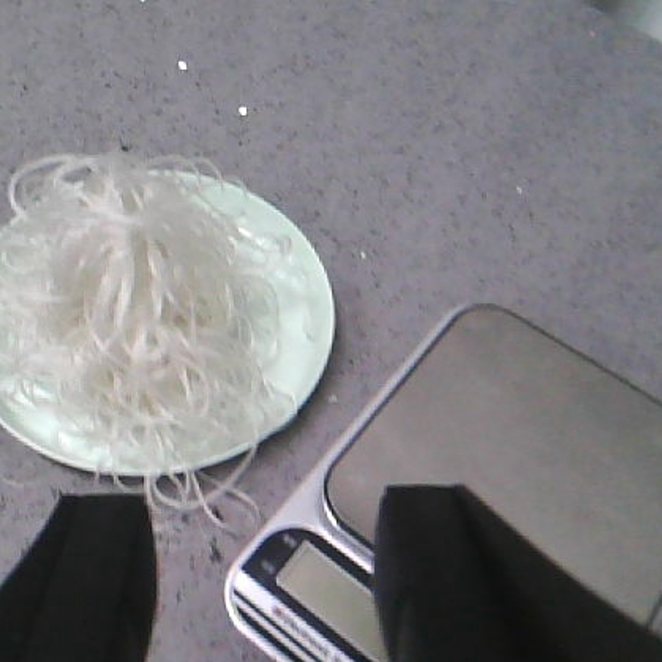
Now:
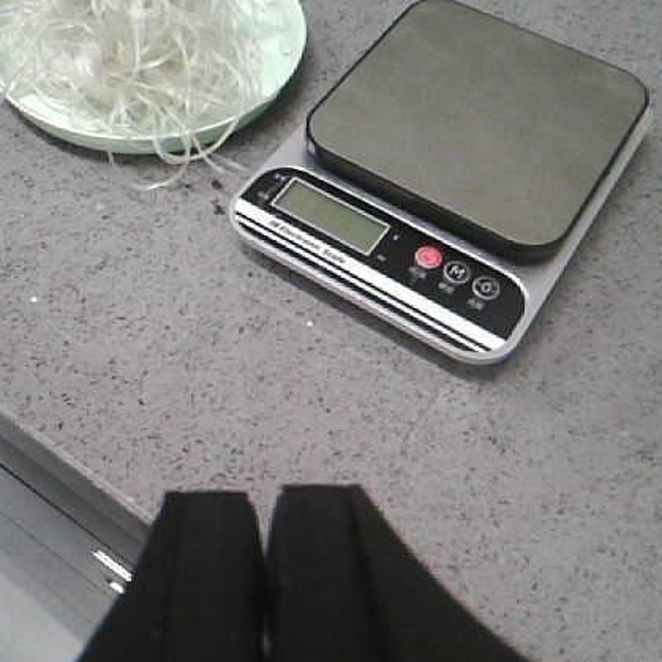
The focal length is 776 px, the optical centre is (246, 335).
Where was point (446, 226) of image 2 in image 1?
hidden
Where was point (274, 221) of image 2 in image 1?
[277, 608]
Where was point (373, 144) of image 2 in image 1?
hidden
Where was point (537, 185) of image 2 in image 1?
hidden
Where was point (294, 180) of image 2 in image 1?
[306, 547]
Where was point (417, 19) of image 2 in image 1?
[463, 336]
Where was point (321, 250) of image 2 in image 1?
[330, 657]
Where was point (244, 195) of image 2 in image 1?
[245, 565]
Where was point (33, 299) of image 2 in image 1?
out of view
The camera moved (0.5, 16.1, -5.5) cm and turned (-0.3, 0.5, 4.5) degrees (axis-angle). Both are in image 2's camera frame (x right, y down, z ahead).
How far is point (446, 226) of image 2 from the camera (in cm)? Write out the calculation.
Match in image 1: hidden, so can't triangulate
Depth ~ 36.3 cm
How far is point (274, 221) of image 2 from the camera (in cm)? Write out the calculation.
Match in image 1: (277, 608)
Lens distortion: small
Without the rotation = (277, 608) rotated by (0.3, -0.5, -4.5) degrees = (291, 600)
Parallax in y = 600 - 221 = 379 px
Pixels from centre = 600 - 335 = 265 px
Depth = (focal length * move down - pixels from centre * move ahead) / parallax = (776 * 16.1 - 265 * (-5.5)) / 379 = (12493.6 - (-1457.5)) / 379 = 13951.1 / 379 = 36.8 cm
